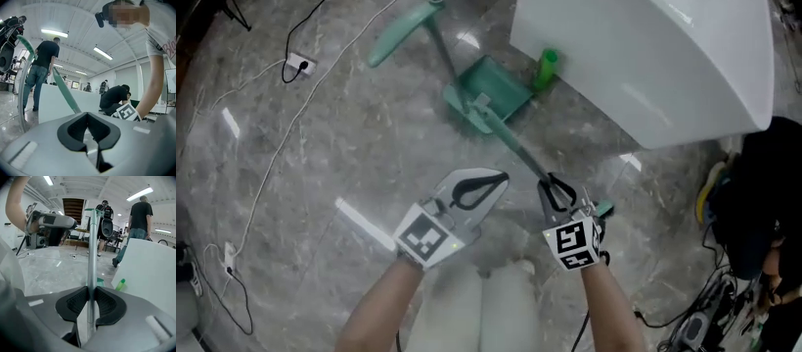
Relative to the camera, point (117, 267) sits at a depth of 111 cm.
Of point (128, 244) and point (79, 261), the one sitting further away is point (79, 261).
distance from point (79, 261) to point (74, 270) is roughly 33 cm
